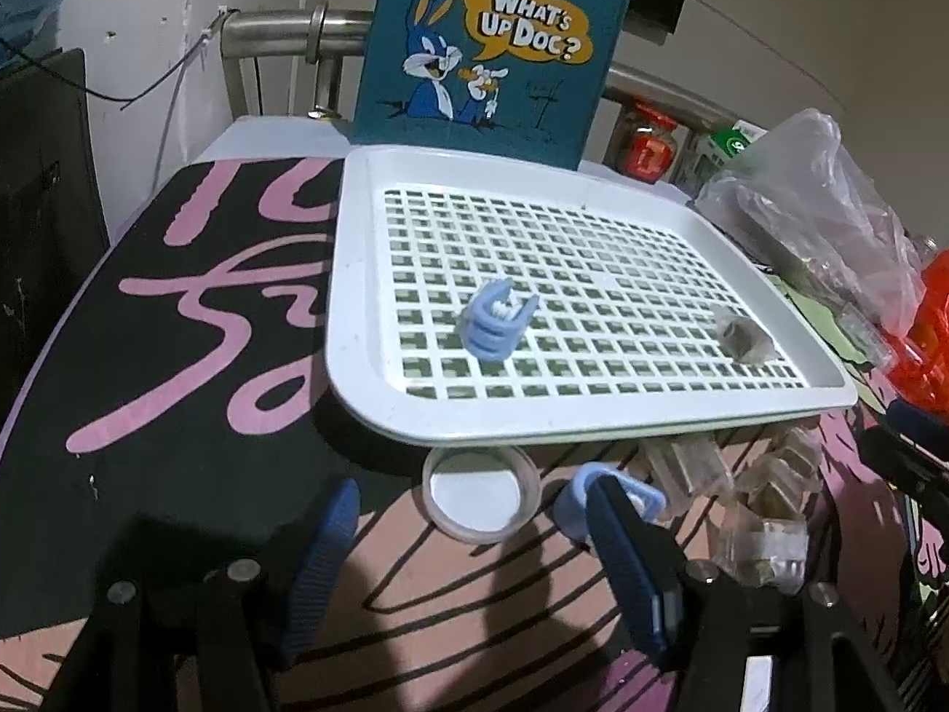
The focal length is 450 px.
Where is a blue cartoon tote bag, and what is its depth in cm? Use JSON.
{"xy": [500, 9], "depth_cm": 35.1}
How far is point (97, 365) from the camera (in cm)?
14.7
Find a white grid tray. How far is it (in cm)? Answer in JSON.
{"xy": [617, 351], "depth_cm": 21.8}
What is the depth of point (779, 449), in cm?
19.2
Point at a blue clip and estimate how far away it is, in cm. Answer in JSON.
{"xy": [487, 335], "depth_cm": 18.1}
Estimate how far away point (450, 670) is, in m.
0.109
